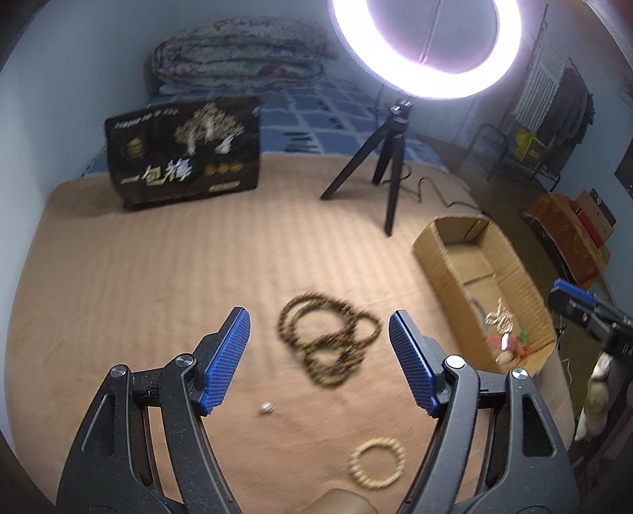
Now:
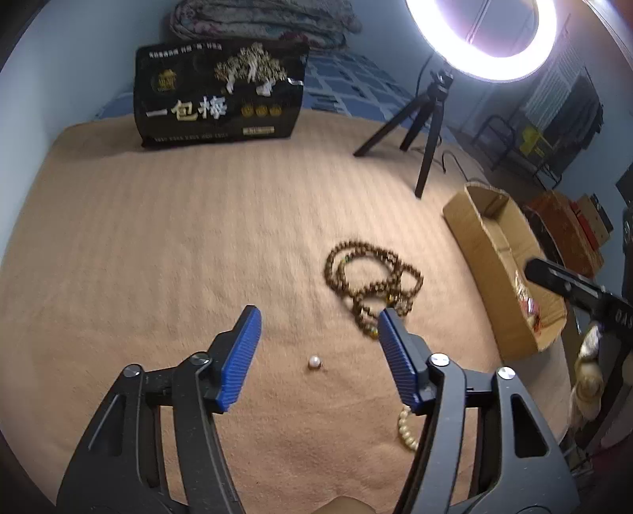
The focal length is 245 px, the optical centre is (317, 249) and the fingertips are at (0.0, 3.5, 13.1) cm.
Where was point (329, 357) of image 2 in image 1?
[281, 402]
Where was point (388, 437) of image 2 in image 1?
[338, 474]
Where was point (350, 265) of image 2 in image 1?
[303, 319]
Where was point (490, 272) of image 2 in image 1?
[459, 310]
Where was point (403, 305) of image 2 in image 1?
[356, 354]
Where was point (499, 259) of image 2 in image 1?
[464, 298]
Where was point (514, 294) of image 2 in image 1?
[482, 334]
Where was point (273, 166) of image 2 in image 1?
[238, 222]
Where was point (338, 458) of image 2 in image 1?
[290, 488]
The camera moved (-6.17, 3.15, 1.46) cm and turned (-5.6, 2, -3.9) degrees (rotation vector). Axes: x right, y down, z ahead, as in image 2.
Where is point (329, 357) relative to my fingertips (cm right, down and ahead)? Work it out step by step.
Same point in image 1: (281, 402)
Lens distortion: too large to triangulate
Depth ≈ 19.4 cm
Right of the camera ≈ 1.0 cm
Down from the camera ≈ 9.2 cm
From the fingertips = (right, down, depth) - fingertips = (1.0, 9.2, 19.4) - (0.0, 3.5, 13.1) = (1.0, 5.7, 6.3) cm
Between the fingers? no
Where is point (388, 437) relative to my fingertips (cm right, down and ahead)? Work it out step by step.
Same point in image 1: (338, 474)
Lens distortion: too large to triangulate
Depth ≈ 16.1 cm
Right of the camera ≈ 6.3 cm
Down from the camera ≈ 16.6 cm
From the fingertips = (right, down, depth) - fingertips = (6.3, 16.6, 16.1) - (0.0, 3.5, 13.1) = (6.3, 13.1, 3.0) cm
Between the fingers? no
